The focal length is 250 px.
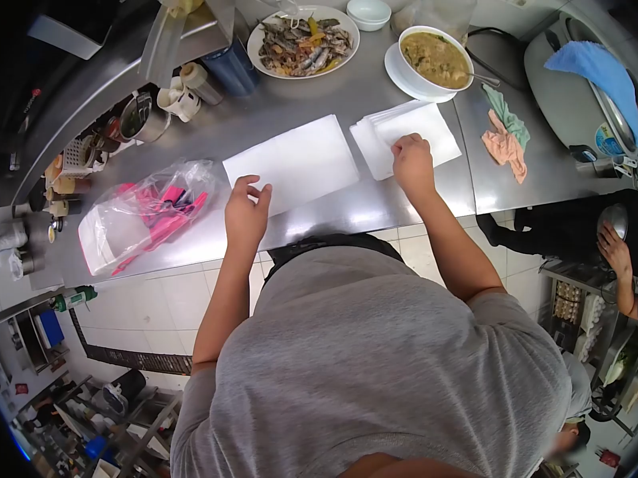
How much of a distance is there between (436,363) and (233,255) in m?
0.307

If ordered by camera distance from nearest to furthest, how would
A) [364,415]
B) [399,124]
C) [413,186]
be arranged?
[364,415] → [413,186] → [399,124]

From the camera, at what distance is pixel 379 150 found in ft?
1.486

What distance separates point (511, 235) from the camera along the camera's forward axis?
120.9 centimetres

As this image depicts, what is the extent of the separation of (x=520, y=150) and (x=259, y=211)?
25.88 inches

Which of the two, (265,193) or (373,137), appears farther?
(373,137)

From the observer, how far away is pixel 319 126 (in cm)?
46.6

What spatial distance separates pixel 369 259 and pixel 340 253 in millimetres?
42

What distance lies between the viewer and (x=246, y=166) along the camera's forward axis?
48.4 cm

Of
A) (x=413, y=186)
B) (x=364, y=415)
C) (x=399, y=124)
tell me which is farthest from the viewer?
(x=399, y=124)

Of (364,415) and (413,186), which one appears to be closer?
(364,415)

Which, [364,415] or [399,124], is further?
[399,124]

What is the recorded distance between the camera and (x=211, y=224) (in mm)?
547

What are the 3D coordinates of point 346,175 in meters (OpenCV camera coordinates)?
(0.054, -0.128, 0.477)

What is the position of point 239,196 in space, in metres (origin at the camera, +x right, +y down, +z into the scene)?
(-0.125, -0.066, 0.365)

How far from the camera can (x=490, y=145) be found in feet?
1.524

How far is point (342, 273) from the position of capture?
30.1cm

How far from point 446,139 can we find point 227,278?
1.611ft

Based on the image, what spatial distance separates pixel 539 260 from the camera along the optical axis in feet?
4.266

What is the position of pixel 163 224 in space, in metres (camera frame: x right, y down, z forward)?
(-0.346, -0.034, 0.462)

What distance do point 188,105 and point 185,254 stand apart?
1.141ft

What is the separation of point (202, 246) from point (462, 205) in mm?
620

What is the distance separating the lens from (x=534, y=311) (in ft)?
4.463
